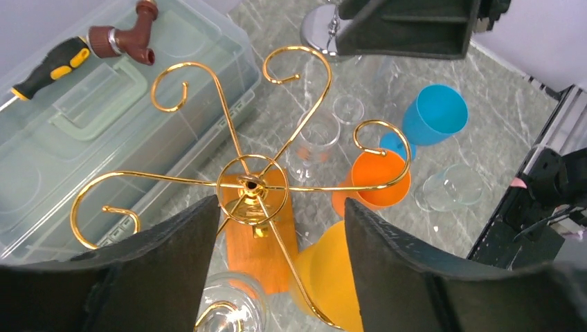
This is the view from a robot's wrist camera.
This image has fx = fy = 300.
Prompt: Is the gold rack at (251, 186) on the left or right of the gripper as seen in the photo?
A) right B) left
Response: B)

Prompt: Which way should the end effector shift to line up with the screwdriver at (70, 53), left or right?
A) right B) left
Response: B)

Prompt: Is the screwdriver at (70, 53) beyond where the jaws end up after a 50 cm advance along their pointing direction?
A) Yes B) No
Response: B)

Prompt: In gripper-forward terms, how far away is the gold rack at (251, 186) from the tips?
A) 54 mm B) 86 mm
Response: A)

